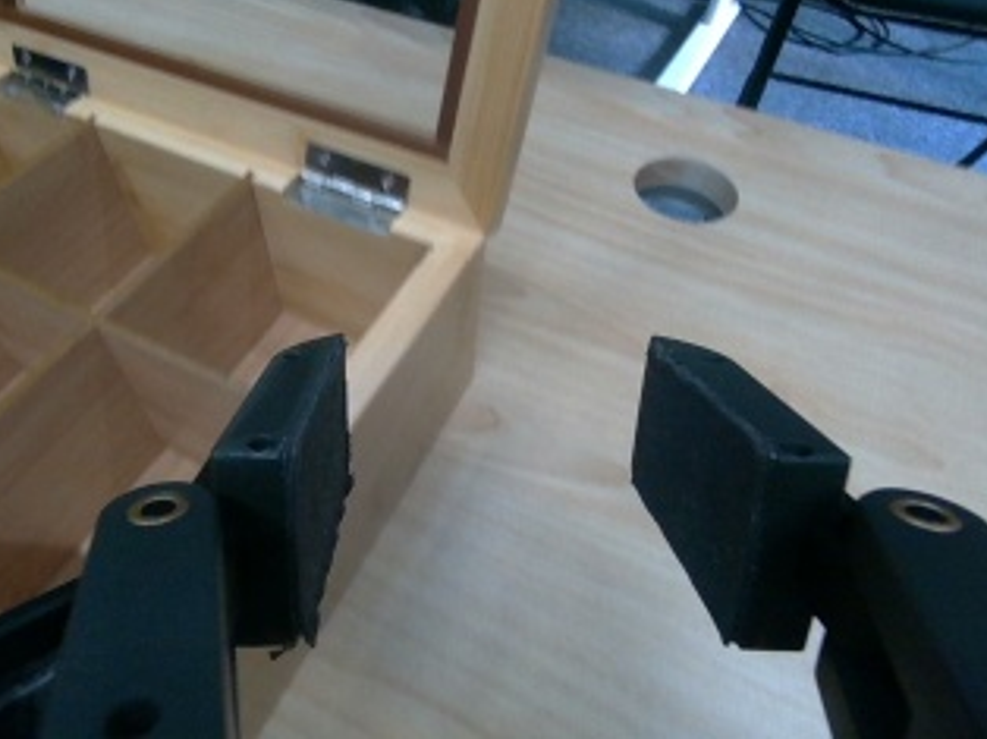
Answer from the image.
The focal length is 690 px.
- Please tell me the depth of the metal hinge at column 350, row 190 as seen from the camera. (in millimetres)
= 216
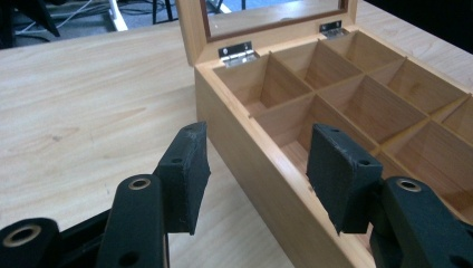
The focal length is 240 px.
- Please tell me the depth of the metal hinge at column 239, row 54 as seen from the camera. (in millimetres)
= 241
